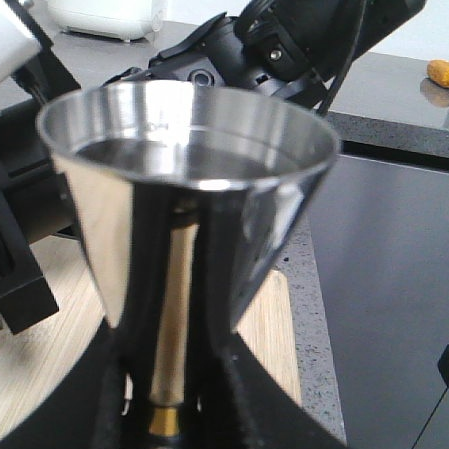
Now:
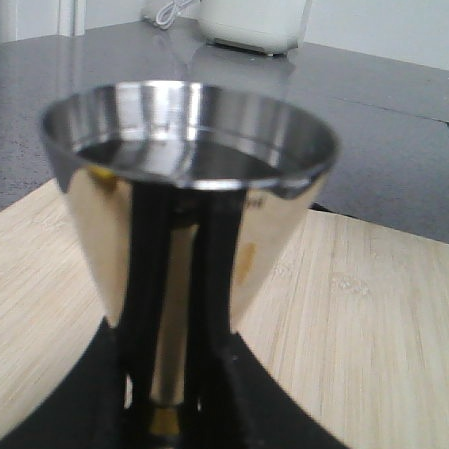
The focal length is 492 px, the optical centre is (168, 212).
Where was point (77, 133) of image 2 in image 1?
moved
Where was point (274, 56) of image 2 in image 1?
[131, 41]
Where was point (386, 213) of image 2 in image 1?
hidden
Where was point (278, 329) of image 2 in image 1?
[10, 425]
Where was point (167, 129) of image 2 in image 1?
moved
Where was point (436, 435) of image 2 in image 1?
out of view
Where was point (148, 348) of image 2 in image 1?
on the gripper
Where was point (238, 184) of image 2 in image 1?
moved
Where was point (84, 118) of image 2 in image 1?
moved
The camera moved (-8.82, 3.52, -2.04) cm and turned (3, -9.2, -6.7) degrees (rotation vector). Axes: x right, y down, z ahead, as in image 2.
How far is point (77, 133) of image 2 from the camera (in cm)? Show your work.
In image 1: it moved, so can't triangulate
Estimated depth ≈ 9.6 cm
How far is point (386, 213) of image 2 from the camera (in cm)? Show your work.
In image 1: hidden, so can't triangulate
Estimated depth ≈ 39.3 cm
